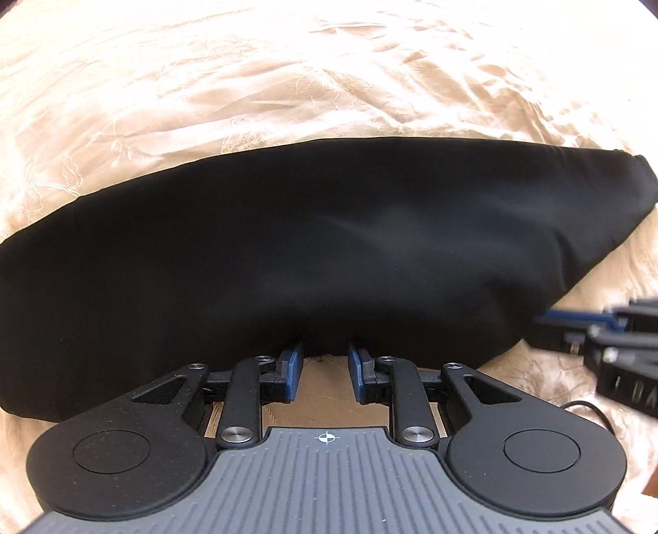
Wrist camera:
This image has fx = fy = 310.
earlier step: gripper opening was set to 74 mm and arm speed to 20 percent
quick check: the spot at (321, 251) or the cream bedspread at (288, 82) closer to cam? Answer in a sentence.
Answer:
I'd say the spot at (321, 251).
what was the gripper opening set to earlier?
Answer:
74 mm
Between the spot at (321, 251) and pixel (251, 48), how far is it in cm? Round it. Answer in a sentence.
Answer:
I get 23 centimetres.
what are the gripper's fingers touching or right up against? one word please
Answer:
fabric
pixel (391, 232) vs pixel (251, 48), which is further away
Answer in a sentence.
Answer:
Pixel (251, 48) is farther.
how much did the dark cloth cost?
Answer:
i can't tell its price from a photo.
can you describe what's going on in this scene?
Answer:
a gripper with blue-tipped fingers is at the edge of a long piece of black fabric lying on a wrinkled, shiny cream cover. part of another dark gripper or arm with a blue piece shows on the right, a bit blurry. the light is bright, especially toward the top right.
